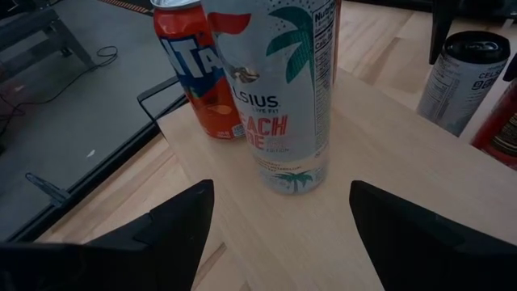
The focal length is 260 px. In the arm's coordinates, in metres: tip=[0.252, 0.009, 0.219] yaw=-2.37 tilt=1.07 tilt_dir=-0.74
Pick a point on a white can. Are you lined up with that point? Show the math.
White can: pixel (273, 35)
Where the gripper would land, going straight down: (290, 259)
Offset right in the picture ≈ 0.001 m
Offset up in the picture ≈ 0.038 m
Picture right, in the arm's axes = (cos(yaw), sin(yaw)) = (cos(-2.37), sin(-2.37)) = (-0.717, -0.697)
Picture up, in the arm's axes = (-sin(yaw), cos(yaw)) = (0.697, -0.717)
Move = offset right × picture right + offset up × picture up = 0.001 × (-0.717, -0.697) + 0.038 × (0.697, -0.717) = (0.026, -0.028) m
New position = tip + move = (0.252, 0.009) + (0.026, -0.028) = (0.278, -0.019) m
Length of the move = √(0.026² + (-0.028)²) = 0.038 m
Lined up (within 0.02 m)? 0.038 ≥ 0.02, so no
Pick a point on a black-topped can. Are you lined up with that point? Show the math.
Black-topped can: pixel (471, 63)
Where the gripper would land, going straight down: (290, 259)
Offset right in the picture ≈ 0.185 m
Offset up in the picture ≈ 0.166 m
Picture right, in the arm's axes = (cos(yaw), sin(yaw)) = (cos(-2.37), sin(-2.37)) = (-0.717, -0.697)
Picture up, in the arm's axes = (-sin(yaw), cos(yaw)) = (0.697, -0.717)
Move = offset right × picture right + offset up × picture up = 0.185 × (-0.717, -0.697) + 0.166 × (0.697, -0.717) = (-0.017, -0.248) m
New position = tip + move = (0.252, 0.009) + (-0.017, -0.248) = (0.235, -0.239) m
Length of the move = √((-0.017)² + (-0.248)²) = 0.249 m
Lined up (within 0.02 m)? 0.249 ≥ 0.02, so no
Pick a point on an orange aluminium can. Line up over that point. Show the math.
Orange aluminium can: pixel (183, 33)
Where the gripper would land, going straight down: (290, 259)
Offset right in the picture ≈ -0.054 m
Offset up in the picture ≈ 0.100 m
Picture right, in the arm's axes = (cos(yaw), sin(yaw)) = (cos(-2.37), sin(-2.37)) = (-0.717, -0.697)
Picture up, in the arm's axes = (-sin(yaw), cos(yaw)) = (0.697, -0.717)
Move = offset right × picture right + offset up × picture up = -0.054 × (-0.717, -0.697) + 0.100 × (0.697, -0.717) = (0.108, -0.034) m
New position = tip + move = (0.252, 0.009) + (0.108, -0.034) = (0.360, -0.025) m
Length of the move = √(0.108² + (-0.034)²) = 0.113 m
Lined up to begin with (within 0.02 m)? 0.113 ≥ 0.02, so no
